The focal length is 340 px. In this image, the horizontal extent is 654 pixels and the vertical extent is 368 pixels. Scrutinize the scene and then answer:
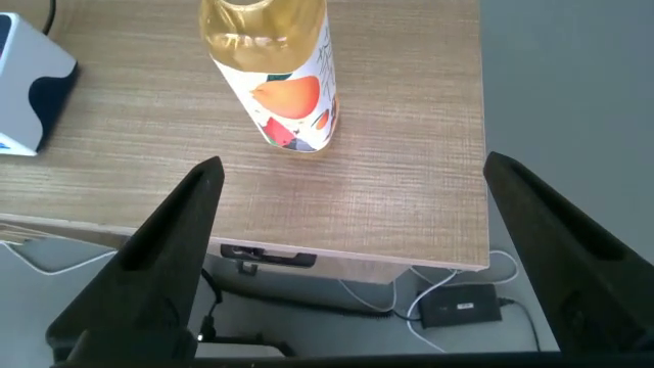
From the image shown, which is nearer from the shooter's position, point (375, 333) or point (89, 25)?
point (89, 25)

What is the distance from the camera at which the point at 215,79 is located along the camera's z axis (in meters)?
0.34

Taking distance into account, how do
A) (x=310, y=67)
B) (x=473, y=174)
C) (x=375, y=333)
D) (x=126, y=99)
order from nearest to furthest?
(x=310, y=67), (x=473, y=174), (x=126, y=99), (x=375, y=333)

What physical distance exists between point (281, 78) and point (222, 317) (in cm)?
92.0

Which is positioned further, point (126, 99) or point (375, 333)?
point (375, 333)

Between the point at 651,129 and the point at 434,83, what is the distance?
1158mm

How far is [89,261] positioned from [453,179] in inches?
46.78

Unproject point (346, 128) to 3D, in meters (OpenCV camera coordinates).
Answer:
(0.019, -0.049, 0.297)

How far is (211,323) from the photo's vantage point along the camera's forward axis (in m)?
0.94

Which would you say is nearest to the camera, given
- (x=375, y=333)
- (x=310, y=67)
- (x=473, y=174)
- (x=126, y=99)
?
(x=310, y=67)

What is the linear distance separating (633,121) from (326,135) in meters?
1.24

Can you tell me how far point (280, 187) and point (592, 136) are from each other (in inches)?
45.33

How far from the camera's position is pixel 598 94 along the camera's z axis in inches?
42.27

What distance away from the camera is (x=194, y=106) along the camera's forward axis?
32.6 cm

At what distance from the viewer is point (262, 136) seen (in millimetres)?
303

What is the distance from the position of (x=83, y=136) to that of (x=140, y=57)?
10.0 centimetres

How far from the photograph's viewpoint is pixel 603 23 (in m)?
1.18

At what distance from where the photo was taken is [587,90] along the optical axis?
3.543 feet

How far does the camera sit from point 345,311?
2.986 ft

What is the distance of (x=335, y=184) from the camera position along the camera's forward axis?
0.918 ft

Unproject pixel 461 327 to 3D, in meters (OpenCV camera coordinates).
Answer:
(0.355, 0.374, 0.866)

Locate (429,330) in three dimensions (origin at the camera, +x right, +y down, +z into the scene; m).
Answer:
(0.274, 0.385, 0.872)

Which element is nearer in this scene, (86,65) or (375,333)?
(86,65)
